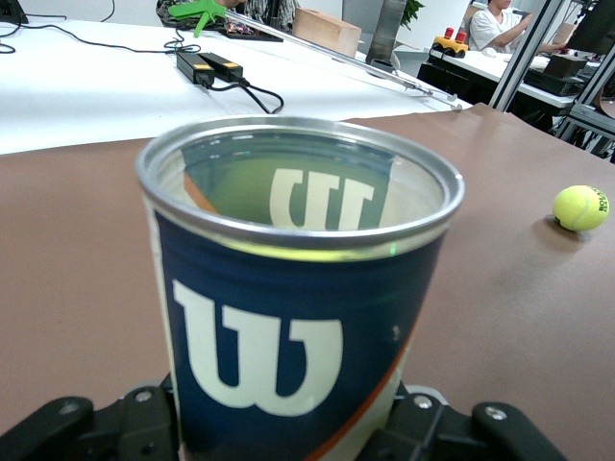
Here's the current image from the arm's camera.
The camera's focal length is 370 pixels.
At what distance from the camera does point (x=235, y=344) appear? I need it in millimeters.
about 81 mm

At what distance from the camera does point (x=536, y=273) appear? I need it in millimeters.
about 435 mm

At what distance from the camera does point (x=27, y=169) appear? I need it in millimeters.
about 391 mm

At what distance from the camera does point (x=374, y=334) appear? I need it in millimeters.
about 84 mm

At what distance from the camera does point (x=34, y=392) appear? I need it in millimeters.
about 225 mm

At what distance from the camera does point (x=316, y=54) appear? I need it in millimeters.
about 1105 mm

